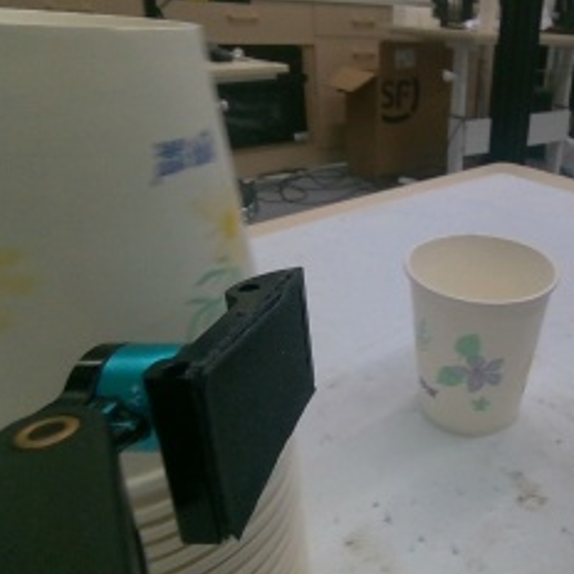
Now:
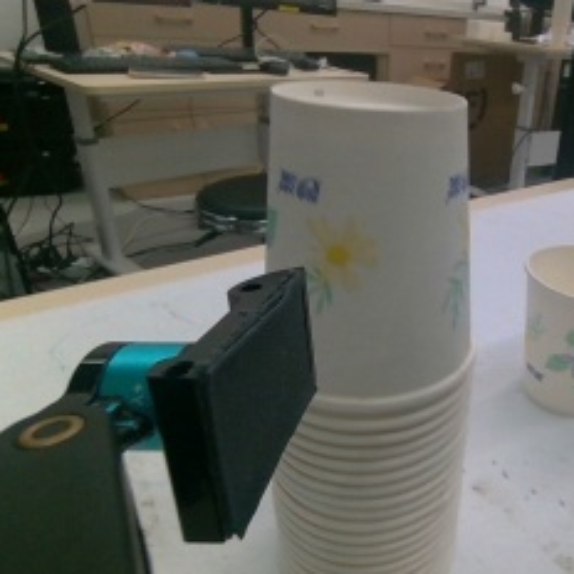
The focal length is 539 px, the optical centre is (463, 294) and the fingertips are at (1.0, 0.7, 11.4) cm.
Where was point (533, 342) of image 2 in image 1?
[422, 352]
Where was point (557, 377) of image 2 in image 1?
[452, 392]
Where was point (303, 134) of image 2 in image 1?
out of view
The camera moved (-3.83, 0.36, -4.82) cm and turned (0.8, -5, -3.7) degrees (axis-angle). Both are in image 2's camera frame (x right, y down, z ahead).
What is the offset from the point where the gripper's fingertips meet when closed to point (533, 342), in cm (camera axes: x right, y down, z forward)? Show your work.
Match in image 1: (422, 352)
Lens distortion: small
With the camera's turn undone = (422, 352) rotated by (-0.8, 5, 3.7) degrees = (465, 358)
Disparity in x = 465 - 533 = -68 px
Pixels from centre = 465 - 463 = 2 px
Depth = (focal length * move right - pixels from centre * move ahead) / disparity = (539 * (-3.83) - 2 * (-4.82)) / (-68) = (-2064.37 - (-9.64)) / (-68) = -2054.73 / (-68) = 30.2 cm
Right of the camera = (x - centre x) * depth / focal length = (533 - 463) * 30.2 / 539 = 3.9 cm
Down from the camera = (y - centre y) * depth / focal length = (342 - 294) * 30.2 / 539 = 2.7 cm
From the fingertips = (right, down, depth) - fingertips = (3.9, 2.7, 30.2) - (1.0, 0.7, 11.4) = (2.9, 2.0, 18.8) cm
If I closed now, would that point be between the fingertips? no
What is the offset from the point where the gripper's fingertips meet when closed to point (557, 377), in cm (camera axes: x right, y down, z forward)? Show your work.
Match in image 1: (452, 392)
Lens distortion: small
With the camera's turn undone = (452, 392) rotated by (-0.8, 5, 3.7) degrees = (493, 401)
Disparity in x = 493 - 557 = -64 px
Pixels from centre = 493 - 463 = 30 px
Depth = (focal length * move right - pixels from centre * move ahead) / disparity = (539 * (-3.83) - 30 * (-4.82)) / (-64) = (-2064.37 - (-144.6)) / (-64) = -1919.77 / (-64) = 30.0 cm
Right of the camera = (x - centre x) * depth / focal length = (557 - 463) * 30.0 / 539 = 5.2 cm
Down from the camera = (y - centre y) * depth / focal length = (377 - 294) * 30.0 / 539 = 4.6 cm
From the fingertips = (right, down, depth) - fingertips = (5.2, 4.6, 30.0) - (1.0, 0.7, 11.4) = (4.2, 3.9, 18.6) cm
If I closed now, would that point be between the fingertips? no
